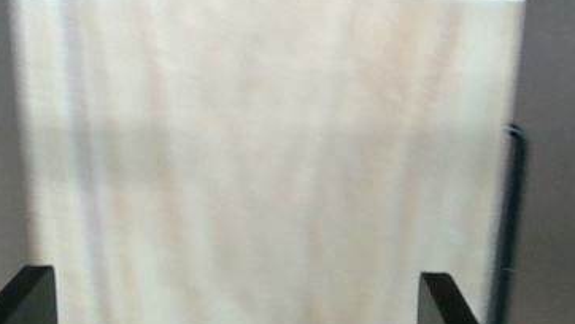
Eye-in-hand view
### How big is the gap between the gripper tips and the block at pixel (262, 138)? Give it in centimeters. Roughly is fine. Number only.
17

